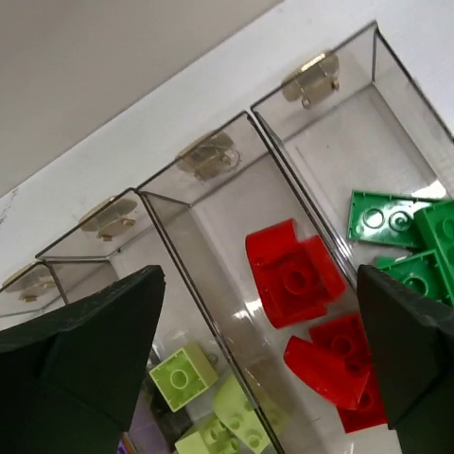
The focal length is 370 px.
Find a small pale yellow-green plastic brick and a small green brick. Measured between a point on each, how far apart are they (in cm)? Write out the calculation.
Small pale yellow-green plastic brick: pixel (233, 407), depth ≈ 23.6 cm
Small green brick: pixel (186, 374), depth ≈ 24.2 cm
Gap in the image plane ≈ 3.6 cm
Depth gap = 24.2 − 23.6 = 0.6 cm
Straight-line distance = √(gap in the image plane² + depth gap²) = √(3.6² + 0.6²) = 3.6 cm
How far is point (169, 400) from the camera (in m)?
0.24
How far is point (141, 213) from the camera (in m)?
0.25
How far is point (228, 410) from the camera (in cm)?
23.7
